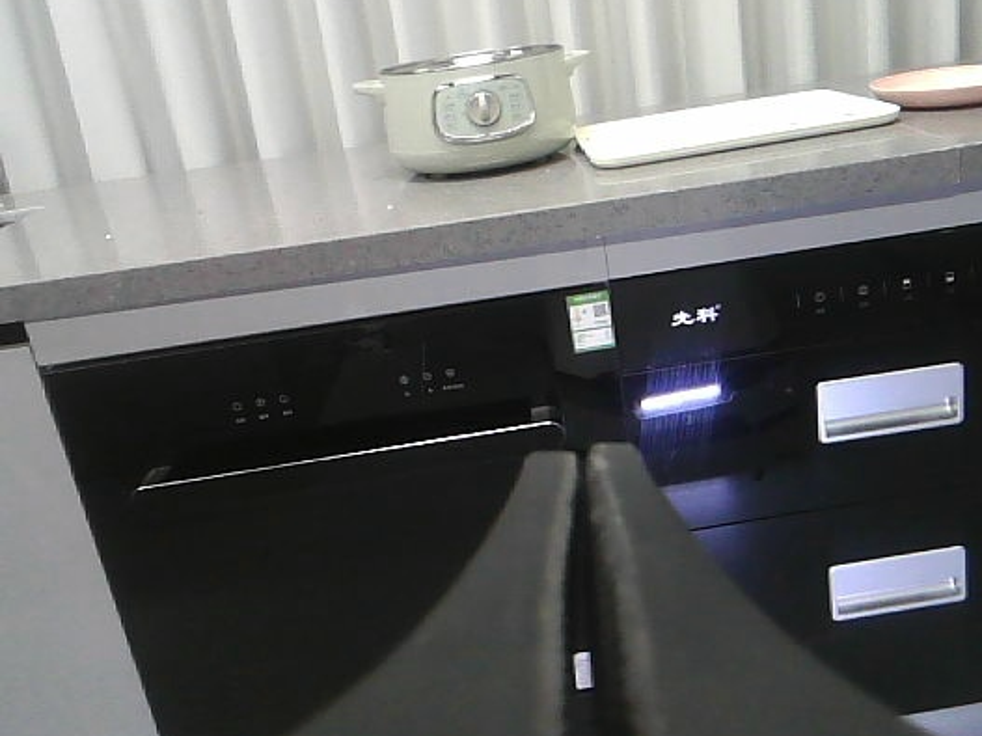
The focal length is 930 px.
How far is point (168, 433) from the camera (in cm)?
96.4
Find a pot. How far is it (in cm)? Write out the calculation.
Position in the image: (481, 110)
Edge pixels: (386, 127), (571, 93)
Span in the image = sqrt((571 - 386)^2 + (127 - 93)^2) = 188 px
True span ≈ 23.0 cm
Distance from the camera = focal length * true span / span in the image = 930 * 23.0 / 188 = 113.8 cm
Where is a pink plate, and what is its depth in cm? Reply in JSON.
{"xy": [954, 88], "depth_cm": 109.4}
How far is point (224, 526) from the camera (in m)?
0.99
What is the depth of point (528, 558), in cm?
8.9
